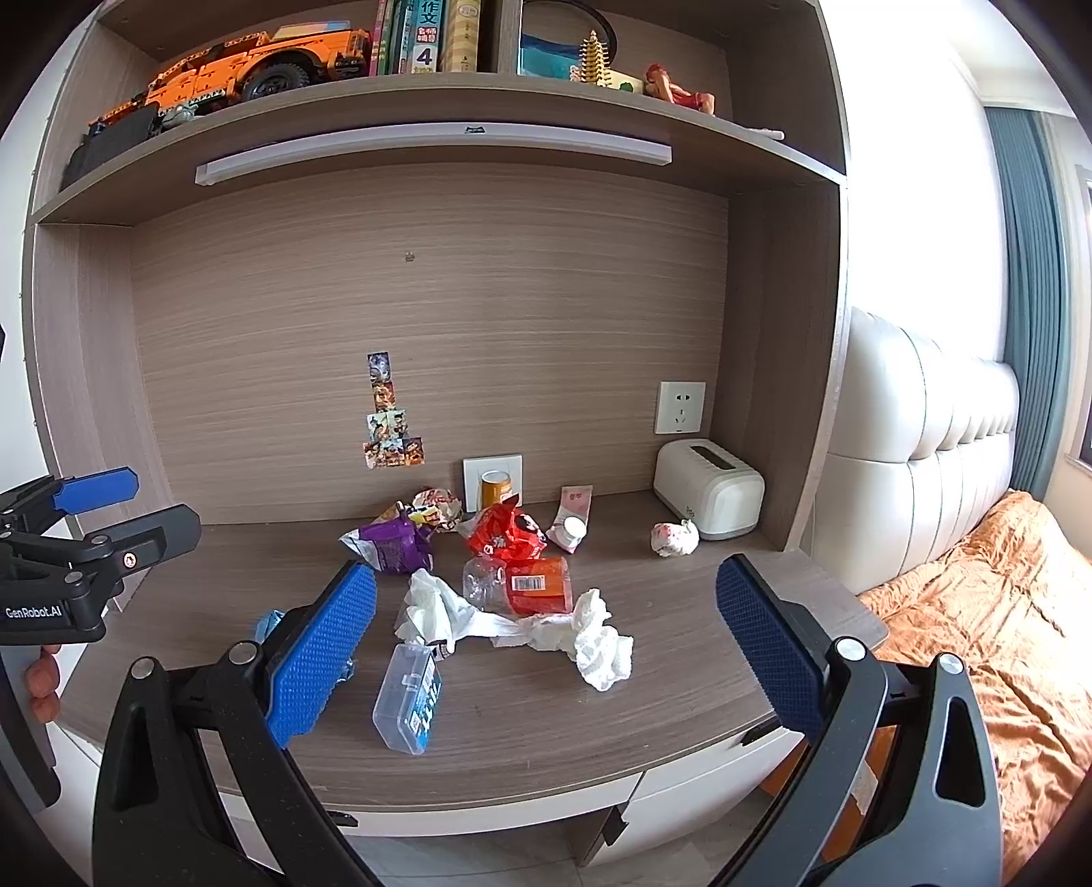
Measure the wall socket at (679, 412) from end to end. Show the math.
True span ≈ 8.2 cm
Endpoints: (677, 433), (682, 382)
Span in pixels = √((682 - 677)² + (433 - 382)²) = 51 px
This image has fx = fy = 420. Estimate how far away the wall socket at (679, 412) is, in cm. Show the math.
Distance = focal length × true span / span in pixels = 420 × 8.2 / 51 = 67.5 cm
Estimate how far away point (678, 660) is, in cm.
35.3
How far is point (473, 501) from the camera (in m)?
0.603
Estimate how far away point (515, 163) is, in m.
0.448
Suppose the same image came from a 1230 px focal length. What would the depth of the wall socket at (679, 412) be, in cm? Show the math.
Distance = focal length × true span / span in pixels = 1230 × 8.2 / 51 = 197.8 cm
